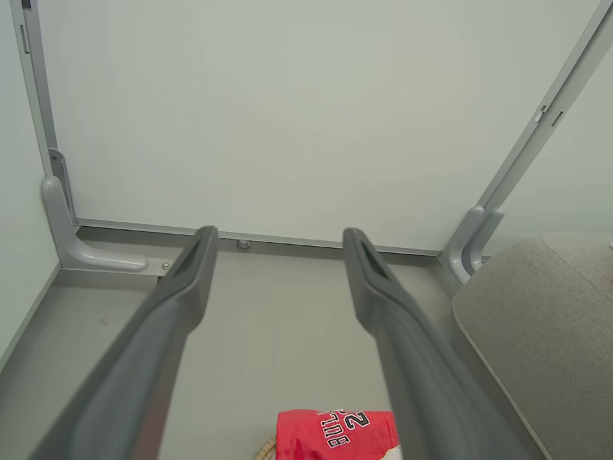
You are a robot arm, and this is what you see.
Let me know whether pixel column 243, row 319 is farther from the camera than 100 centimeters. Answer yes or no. No
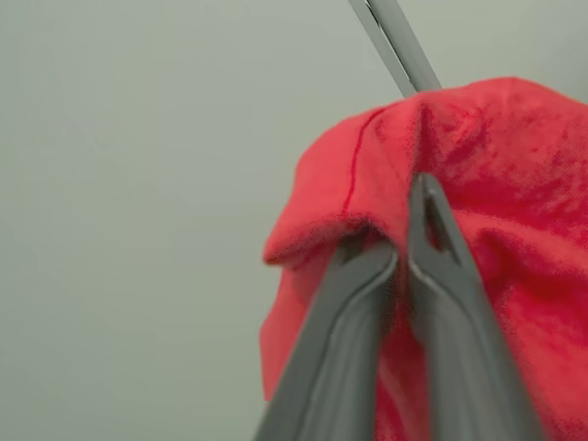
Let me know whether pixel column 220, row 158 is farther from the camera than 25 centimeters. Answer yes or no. Yes
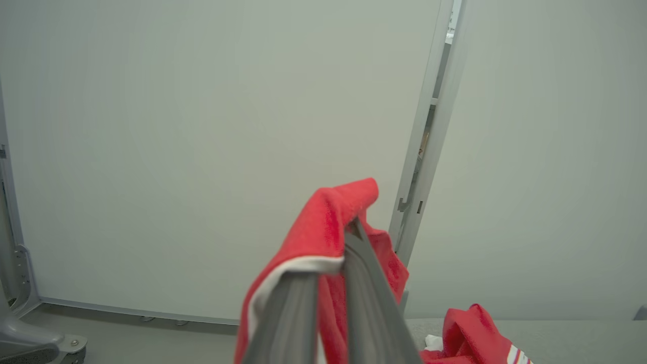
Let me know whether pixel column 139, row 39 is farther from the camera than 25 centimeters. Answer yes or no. Yes
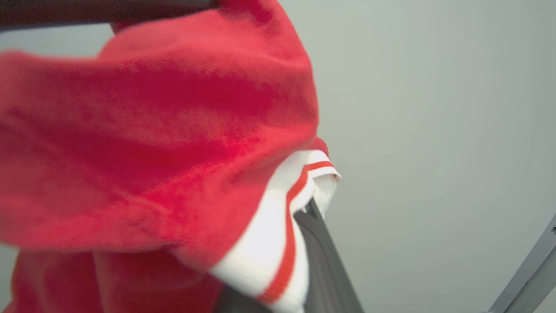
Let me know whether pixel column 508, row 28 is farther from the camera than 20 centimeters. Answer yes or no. Yes
